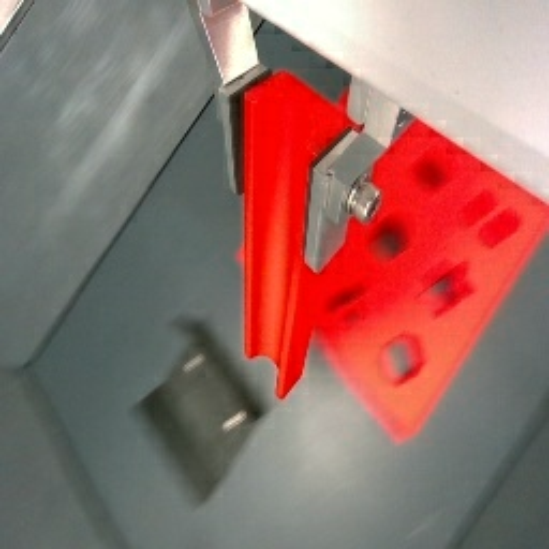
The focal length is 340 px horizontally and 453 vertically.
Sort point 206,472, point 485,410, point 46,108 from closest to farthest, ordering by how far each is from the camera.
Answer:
point 485,410 < point 206,472 < point 46,108

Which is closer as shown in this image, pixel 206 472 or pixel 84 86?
pixel 206 472

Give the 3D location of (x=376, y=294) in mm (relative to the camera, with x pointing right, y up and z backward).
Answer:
(112, -16, -346)

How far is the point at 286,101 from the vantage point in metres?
0.127

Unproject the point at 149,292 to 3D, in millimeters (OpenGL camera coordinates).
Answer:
(-166, -19, -465)

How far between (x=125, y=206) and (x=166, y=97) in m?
0.129

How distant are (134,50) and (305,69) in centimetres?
23.0

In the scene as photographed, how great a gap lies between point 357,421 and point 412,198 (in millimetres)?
194

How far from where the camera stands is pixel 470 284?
0.327 metres

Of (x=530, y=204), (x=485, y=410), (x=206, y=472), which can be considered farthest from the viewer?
(x=206, y=472)

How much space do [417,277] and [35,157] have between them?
47.8cm

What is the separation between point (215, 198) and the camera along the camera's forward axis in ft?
1.518

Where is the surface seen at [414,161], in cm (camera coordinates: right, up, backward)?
(15.7, 9.1, -35.8)

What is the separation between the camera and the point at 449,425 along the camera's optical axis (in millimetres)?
355

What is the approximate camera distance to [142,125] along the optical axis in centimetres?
46.1

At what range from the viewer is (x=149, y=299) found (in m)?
0.463

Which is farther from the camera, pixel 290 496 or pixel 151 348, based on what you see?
pixel 151 348

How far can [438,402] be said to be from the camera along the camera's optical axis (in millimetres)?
361

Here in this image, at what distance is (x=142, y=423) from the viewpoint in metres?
0.438

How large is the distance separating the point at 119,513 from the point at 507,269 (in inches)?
19.55

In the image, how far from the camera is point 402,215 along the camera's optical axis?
0.352 m

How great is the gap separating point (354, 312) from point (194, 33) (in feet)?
1.165

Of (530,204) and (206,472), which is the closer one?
(530,204)
